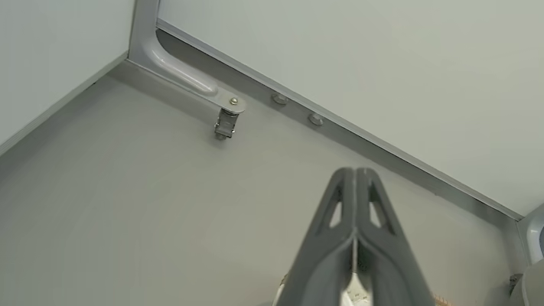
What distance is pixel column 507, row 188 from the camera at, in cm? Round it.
77 cm, roughly.

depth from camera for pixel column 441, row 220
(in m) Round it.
Roughly 0.80 m from the viewpoint.

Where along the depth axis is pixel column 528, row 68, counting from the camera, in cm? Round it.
About 60 cm from the camera.

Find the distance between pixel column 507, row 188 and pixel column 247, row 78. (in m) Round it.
It comes to 0.64 m.

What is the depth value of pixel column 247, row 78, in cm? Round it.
About 85 cm.

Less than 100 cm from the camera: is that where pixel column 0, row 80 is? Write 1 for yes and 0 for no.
1

